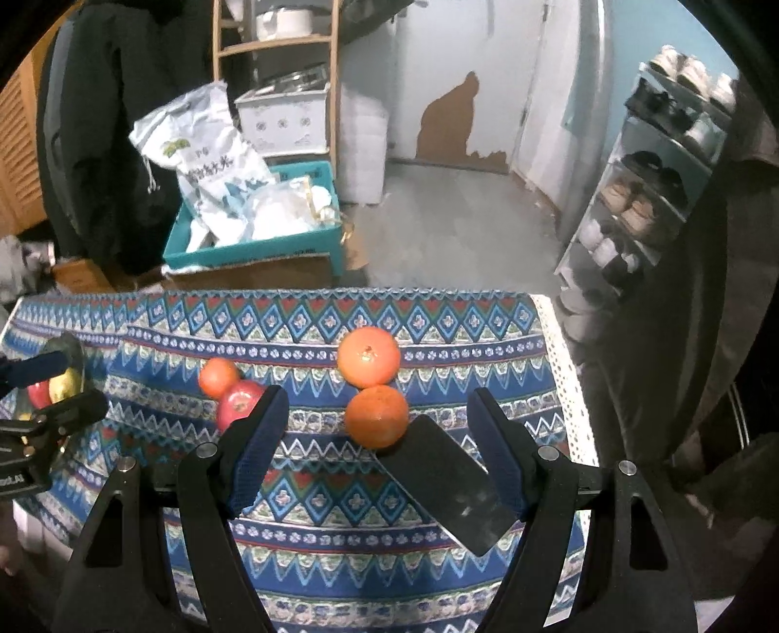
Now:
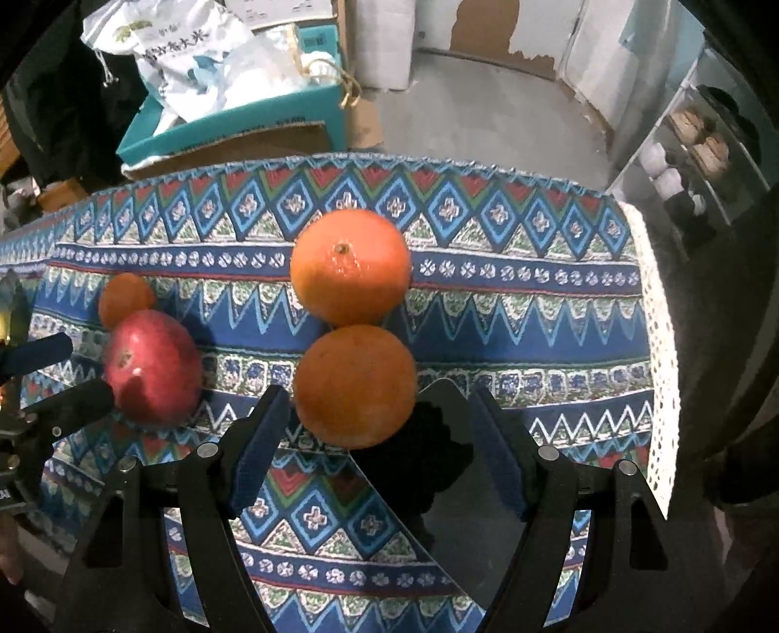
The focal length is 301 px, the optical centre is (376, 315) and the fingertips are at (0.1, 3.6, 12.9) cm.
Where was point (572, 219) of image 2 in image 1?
[495, 315]
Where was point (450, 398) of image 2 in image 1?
[428, 424]
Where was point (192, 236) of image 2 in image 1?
[260, 338]
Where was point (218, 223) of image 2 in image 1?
[279, 331]
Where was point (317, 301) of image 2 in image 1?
[355, 376]
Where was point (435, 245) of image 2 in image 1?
[412, 343]
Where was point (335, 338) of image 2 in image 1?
[367, 392]
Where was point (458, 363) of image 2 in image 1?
[430, 405]
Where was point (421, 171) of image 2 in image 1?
[402, 299]
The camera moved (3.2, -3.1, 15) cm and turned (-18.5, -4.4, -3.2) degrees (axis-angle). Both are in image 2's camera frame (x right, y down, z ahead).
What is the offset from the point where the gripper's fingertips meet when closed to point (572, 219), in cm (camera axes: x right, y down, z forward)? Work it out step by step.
In image 1: (495, 315)
Lens distortion: too large to triangulate
Estimated depth ≈ 19.3 cm
Right of the camera ≈ 15.6 cm
Down from the camera ≈ -7.6 cm
From the fingertips = (right, down, depth) - fingertips = (15.6, -7.6, 19.3) - (0.1, 3.6, 12.9) = (15.5, -11.2, 6.4) cm
Would the fingertips close on that exact spot? no
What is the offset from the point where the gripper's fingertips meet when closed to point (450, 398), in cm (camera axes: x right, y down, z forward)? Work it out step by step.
In image 1: (428, 424)
Lens distortion: too large to triangulate
Estimated depth ≈ 16.8 cm
Right of the camera ≈ 4.3 cm
Down from the camera ≈ 4.9 cm
From the fingertips = (right, down, depth) - fingertips = (4.3, 4.9, 16.8) - (0.1, 3.6, 12.9) = (4.2, 1.3, 3.9) cm
Would the fingertips close on that exact spot? no
